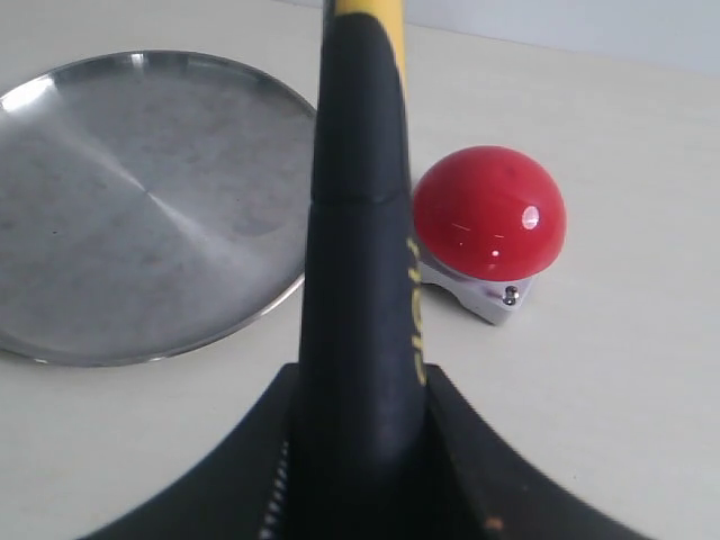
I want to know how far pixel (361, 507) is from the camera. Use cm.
8.0 cm
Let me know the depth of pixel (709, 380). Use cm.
34.0 cm
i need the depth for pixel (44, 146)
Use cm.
39.8 cm
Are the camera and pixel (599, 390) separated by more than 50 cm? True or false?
false
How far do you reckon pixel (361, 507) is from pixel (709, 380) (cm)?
33.9 cm
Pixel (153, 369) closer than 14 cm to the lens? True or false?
false
